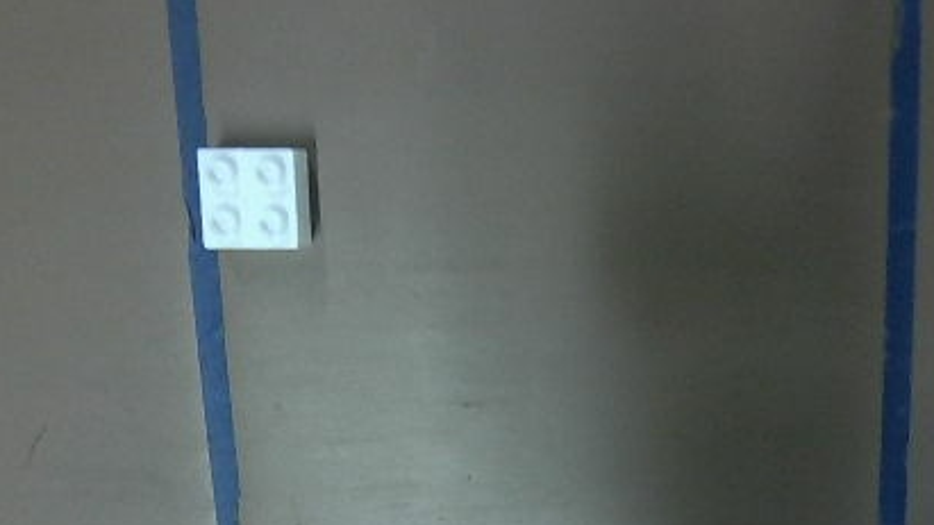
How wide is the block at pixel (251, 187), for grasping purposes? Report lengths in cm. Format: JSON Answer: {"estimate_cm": 3.7}
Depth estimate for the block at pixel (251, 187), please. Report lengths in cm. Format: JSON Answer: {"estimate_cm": 36.4}
